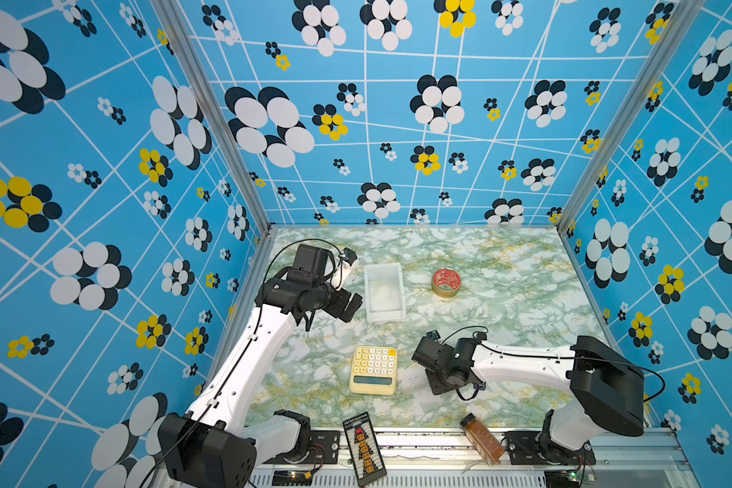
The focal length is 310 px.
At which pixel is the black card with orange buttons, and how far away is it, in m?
(360, 435), 0.750 m
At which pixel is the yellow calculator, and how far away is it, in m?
(374, 368), 0.853 m
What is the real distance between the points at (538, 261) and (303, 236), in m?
0.876
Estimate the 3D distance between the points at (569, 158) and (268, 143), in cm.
98.9
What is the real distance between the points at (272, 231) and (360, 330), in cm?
58.3
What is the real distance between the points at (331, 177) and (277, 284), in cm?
65.3
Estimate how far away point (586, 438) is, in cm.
57.1
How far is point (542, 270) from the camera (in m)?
1.091
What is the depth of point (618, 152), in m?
0.953
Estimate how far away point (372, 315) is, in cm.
93.5
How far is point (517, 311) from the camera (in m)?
0.988
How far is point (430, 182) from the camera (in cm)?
111.6
